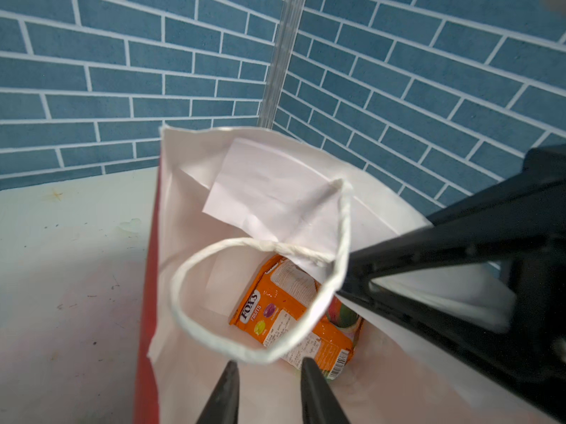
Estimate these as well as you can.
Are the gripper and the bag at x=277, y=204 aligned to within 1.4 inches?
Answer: No.
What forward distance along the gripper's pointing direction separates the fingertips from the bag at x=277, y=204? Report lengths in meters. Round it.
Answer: About 0.03 meters.
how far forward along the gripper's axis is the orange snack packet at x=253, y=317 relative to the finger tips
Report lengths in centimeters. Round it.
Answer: About 14 centimeters.
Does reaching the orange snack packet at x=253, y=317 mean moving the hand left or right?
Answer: Left.
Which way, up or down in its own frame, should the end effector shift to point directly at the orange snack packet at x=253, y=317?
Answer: Down.
